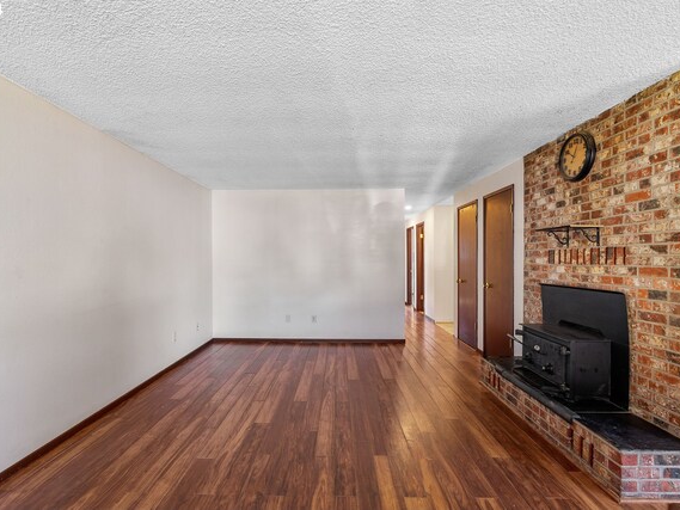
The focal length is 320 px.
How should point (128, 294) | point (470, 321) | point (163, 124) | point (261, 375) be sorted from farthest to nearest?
1. point (470, 321)
2. point (261, 375)
3. point (128, 294)
4. point (163, 124)

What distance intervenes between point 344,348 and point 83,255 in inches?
134

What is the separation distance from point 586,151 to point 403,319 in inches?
127

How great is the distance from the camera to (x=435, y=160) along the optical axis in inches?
142

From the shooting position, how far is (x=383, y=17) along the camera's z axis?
143cm

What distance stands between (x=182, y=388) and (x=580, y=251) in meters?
3.89

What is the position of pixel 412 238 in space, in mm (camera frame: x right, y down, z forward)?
(1879, -435, 8325)

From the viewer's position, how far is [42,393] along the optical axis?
212 cm

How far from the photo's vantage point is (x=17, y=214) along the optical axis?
1.96 m

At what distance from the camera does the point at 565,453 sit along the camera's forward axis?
2.19 meters

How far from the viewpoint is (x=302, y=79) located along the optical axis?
191 cm

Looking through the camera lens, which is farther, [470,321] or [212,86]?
[470,321]

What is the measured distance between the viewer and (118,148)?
2915mm

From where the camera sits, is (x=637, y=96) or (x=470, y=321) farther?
(x=470, y=321)

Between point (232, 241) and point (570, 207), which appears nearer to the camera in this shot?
point (570, 207)

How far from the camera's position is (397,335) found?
5072 millimetres

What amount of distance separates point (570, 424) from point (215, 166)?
4.05m

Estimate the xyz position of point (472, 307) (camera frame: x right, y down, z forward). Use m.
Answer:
(1.95, 0.77, 4.75)

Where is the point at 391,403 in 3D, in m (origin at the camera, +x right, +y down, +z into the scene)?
(0.47, 1.36, 2.93)

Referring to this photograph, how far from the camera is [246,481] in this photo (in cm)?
188

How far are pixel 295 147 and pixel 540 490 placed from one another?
10.4ft

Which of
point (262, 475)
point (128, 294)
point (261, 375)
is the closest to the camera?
point (262, 475)

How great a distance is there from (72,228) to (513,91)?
332cm
